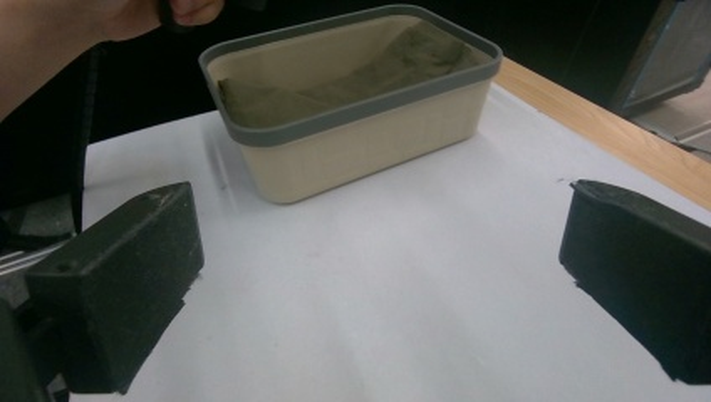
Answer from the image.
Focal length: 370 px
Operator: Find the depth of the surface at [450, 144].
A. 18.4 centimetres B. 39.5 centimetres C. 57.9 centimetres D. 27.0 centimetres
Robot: B.
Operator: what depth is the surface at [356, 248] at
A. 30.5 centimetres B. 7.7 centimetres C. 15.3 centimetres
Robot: A.
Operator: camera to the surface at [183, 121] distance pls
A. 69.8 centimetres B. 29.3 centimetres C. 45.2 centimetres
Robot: C.
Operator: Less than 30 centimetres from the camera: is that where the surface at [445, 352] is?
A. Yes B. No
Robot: A.
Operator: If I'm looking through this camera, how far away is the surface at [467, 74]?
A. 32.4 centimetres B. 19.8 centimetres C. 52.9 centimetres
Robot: A.
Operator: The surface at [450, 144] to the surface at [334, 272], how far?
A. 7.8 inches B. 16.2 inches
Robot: A.
